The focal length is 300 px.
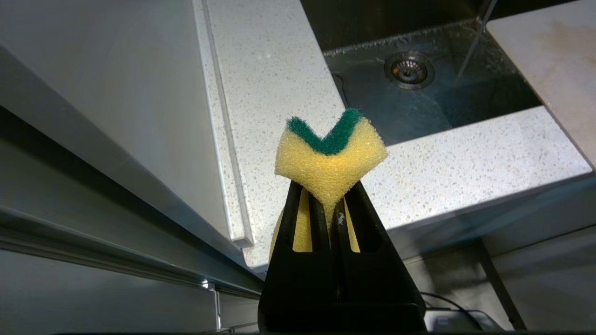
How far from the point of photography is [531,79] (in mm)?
419

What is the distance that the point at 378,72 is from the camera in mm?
737

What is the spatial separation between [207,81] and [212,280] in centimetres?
24.6

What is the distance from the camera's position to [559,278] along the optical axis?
0.79m

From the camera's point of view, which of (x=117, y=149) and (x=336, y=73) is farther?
(x=336, y=73)

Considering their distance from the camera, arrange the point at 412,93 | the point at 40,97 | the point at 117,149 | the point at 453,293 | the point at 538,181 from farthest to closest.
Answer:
1. the point at 453,293
2. the point at 412,93
3. the point at 538,181
4. the point at 117,149
5. the point at 40,97

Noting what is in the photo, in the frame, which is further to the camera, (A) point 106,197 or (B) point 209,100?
(B) point 209,100

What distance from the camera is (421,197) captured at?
35.4cm

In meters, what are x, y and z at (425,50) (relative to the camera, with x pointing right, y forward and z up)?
(0.309, 0.751, 0.306)

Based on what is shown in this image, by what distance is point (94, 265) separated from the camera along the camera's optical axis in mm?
170

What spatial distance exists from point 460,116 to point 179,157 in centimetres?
64.6

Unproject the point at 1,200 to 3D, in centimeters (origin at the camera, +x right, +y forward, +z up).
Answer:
(-11.3, 11.4, -1.0)

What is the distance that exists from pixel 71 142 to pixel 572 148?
0.50 meters

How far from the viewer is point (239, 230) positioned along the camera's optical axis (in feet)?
0.98

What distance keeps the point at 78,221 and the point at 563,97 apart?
0.54 meters

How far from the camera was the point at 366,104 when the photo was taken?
70.3 cm

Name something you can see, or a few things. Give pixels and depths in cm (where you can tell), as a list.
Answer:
- sponge (330,151)
- cutting board (549,60): 43.2 cm

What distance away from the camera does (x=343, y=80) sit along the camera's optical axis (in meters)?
0.73
